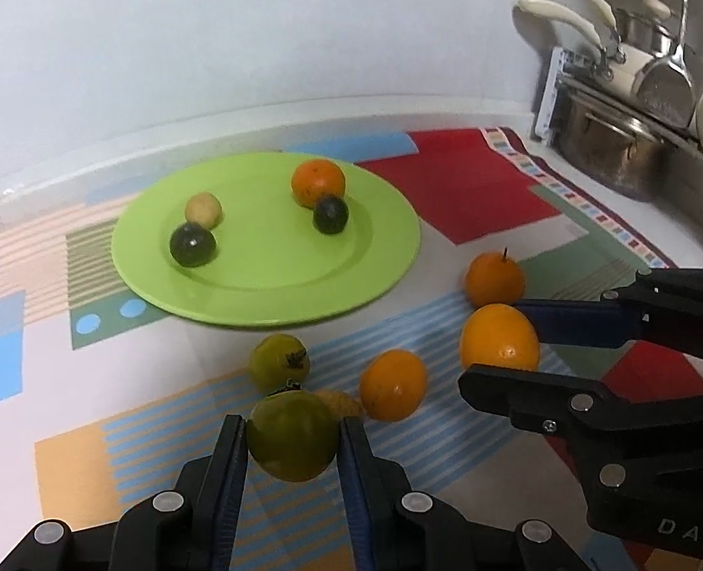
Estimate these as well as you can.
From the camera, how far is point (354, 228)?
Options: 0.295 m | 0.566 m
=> 0.295 m
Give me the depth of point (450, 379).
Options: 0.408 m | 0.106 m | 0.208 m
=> 0.208 m
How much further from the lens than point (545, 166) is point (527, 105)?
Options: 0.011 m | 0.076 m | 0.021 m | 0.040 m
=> 0.076 m
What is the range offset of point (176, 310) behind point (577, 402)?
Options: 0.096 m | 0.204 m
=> 0.096 m
